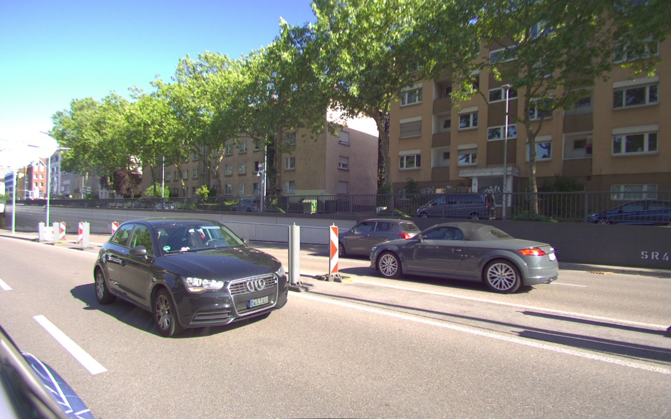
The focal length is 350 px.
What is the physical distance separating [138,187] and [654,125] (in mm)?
84020

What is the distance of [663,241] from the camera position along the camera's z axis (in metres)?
9.78

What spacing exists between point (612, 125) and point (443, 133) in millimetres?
10715

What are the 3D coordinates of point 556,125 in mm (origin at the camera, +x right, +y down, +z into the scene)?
(14934, -5345, 23020)

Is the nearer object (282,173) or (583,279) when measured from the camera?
(583,279)

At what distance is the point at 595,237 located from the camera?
1083 cm

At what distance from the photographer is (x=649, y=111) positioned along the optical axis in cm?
2004

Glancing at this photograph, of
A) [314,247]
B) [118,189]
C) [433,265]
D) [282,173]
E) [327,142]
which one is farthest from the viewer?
[118,189]

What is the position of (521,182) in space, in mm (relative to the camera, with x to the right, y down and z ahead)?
(13411, -1764, 24388)

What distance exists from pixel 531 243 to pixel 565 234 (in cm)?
625

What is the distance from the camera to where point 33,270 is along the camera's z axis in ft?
33.0

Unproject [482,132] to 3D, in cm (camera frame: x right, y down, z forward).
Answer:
(1143, -551, 2622)

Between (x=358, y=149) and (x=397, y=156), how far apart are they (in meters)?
10.7

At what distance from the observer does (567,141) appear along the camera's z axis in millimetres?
23990

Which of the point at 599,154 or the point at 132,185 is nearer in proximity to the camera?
the point at 599,154

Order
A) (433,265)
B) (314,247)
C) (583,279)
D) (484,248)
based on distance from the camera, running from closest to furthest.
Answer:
(583,279)
(484,248)
(433,265)
(314,247)

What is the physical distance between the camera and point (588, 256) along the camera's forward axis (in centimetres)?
596

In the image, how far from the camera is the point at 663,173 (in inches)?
774

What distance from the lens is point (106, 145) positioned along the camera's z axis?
51391mm

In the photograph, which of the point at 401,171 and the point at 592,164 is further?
the point at 401,171

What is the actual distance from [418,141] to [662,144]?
49.8 feet

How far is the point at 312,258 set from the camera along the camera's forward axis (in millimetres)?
13282

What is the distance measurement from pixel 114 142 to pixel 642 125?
5941 cm
